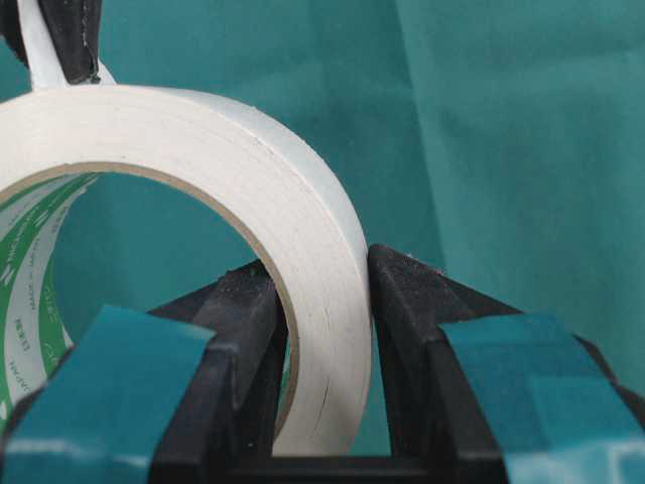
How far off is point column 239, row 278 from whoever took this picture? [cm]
12.4

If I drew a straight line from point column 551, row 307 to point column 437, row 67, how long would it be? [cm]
13.5

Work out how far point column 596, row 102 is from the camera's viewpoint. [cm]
32.1

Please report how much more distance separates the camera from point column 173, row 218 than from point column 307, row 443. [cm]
19.4

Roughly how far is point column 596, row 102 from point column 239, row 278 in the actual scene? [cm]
26.3

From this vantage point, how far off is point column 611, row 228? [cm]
32.0

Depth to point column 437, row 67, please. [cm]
32.6

